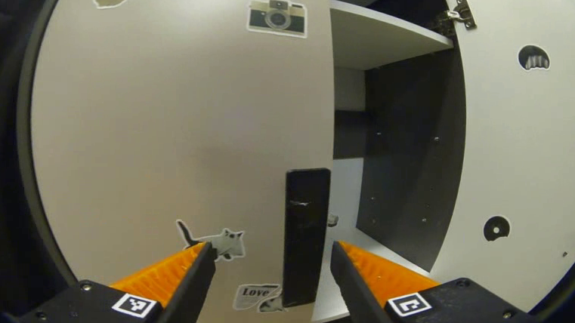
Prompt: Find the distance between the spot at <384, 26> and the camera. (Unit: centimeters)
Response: 24.6

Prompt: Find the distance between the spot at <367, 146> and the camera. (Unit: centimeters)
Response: 51.2

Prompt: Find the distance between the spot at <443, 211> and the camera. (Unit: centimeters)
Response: 32.4

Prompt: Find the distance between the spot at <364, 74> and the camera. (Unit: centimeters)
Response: 48.8

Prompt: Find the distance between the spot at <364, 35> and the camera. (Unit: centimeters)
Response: 28.1

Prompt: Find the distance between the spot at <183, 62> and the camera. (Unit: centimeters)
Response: 14.0

